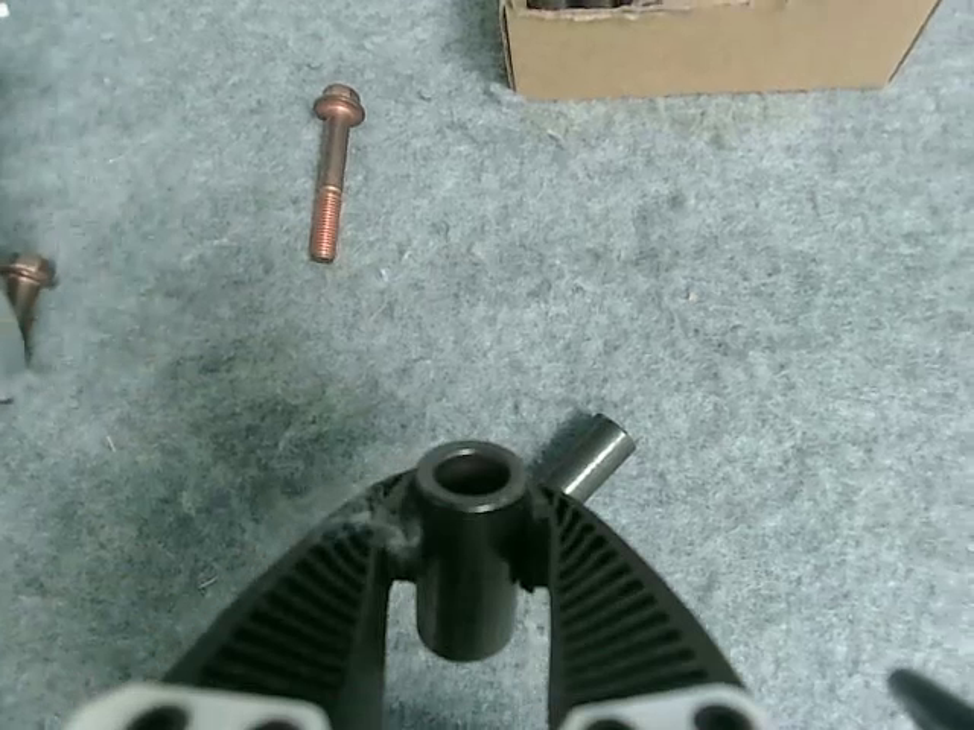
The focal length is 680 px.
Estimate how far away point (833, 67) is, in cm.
27.4
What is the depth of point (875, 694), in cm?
20.7
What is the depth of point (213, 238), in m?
0.276
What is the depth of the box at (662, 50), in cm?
26.3
